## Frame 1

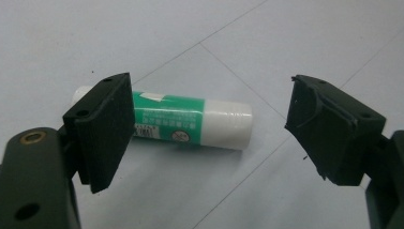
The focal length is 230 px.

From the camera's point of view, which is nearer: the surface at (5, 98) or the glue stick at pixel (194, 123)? glue stick at pixel (194, 123)
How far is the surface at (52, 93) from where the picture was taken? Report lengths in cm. 15.0
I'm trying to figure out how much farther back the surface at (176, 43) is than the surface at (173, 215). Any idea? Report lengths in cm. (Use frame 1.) 5.4
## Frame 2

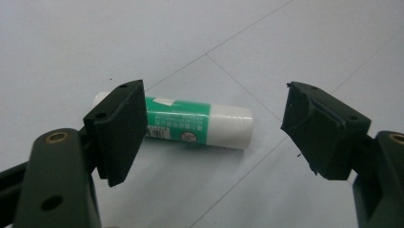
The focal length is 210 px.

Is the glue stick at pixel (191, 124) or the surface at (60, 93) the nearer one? glue stick at pixel (191, 124)
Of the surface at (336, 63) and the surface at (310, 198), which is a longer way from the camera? surface at (336, 63)
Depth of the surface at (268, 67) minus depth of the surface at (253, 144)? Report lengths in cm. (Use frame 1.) 2.7
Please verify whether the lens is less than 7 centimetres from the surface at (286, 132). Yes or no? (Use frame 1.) No
